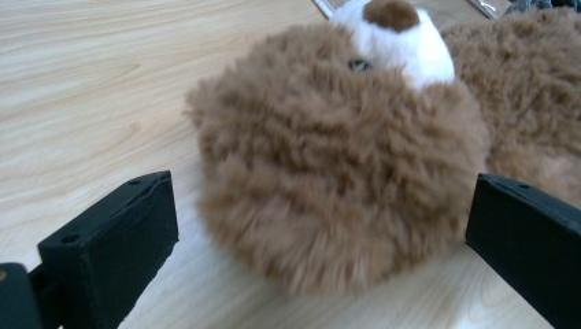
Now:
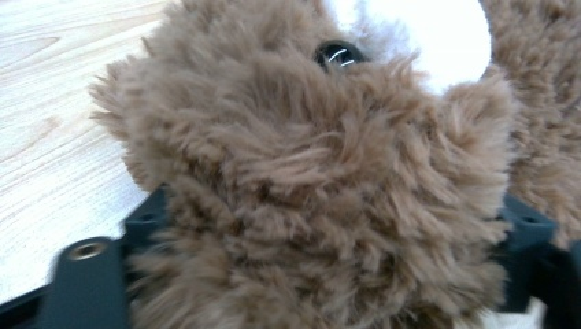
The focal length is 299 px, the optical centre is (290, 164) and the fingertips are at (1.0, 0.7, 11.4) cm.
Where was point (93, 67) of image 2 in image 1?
[165, 88]
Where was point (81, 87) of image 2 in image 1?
[156, 101]
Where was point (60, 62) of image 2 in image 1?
[140, 82]
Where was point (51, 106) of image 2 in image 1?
[134, 115]
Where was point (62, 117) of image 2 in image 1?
[142, 124]
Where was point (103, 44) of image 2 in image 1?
[172, 70]
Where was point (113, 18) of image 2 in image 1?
[179, 51]
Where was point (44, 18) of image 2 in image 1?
[128, 50]
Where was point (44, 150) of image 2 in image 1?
[129, 147]
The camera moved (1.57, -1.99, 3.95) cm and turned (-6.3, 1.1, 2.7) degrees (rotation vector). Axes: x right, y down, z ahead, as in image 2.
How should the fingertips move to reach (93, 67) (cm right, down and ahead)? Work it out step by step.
Match in image 1: (165, 88)
Lens distortion: small
With the camera's turn undone = (165, 88) rotated by (6.3, -1.1, -2.7) degrees = (149, 58)
Disparity in x = 149 − 93 = 56 px
Pixels from centre = 149 − 290 = -141 px
Depth = (focal length × move right − pixels from centre × move ahead) ÷ disparity = (299 × 1.57 − (-141) × 3.95) ÷ 56 = (469.43 − (-556.95)) ÷ 56 = 1026.38 ÷ 56 = 18.3 cm
Right of the camera ≈ -12.2 cm
Down from the camera ≈ -6.1 cm
From the fingertips = (right, down, depth) − fingertips = (-12.2, -6.1, 18.3) − (1.0, 0.7, 11.4) = (-13.2, -6.8, 6.9) cm
Between the fingers? no
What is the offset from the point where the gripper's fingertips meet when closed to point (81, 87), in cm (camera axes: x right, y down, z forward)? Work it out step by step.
Match in image 1: (156, 101)
Lens distortion: small
With the camera's turn undone = (156, 101) rotated by (6.3, -1.1, -2.7) degrees = (141, 72)
Disparity in x = 141 − 81 = 60 px
Pixels from centre = 141 − 290 = -149 px
Depth = (focal length × move right − pixels from centre × move ahead) ÷ disparity = (299 × 1.57 − (-149) × 3.95) ÷ 60 = (469.43 − (-588.55)) ÷ 60 = 1057.98 ÷ 60 = 17.6 cm
Right of the camera ≈ -12.5 cm
Down from the camera ≈ -4.7 cm
From the fingertips = (right, down, depth) − fingertips = (-12.5, -4.7, 17.6) − (1.0, 0.7, 11.4) = (-13.5, -5.4, 6.2) cm
Between the fingers? no
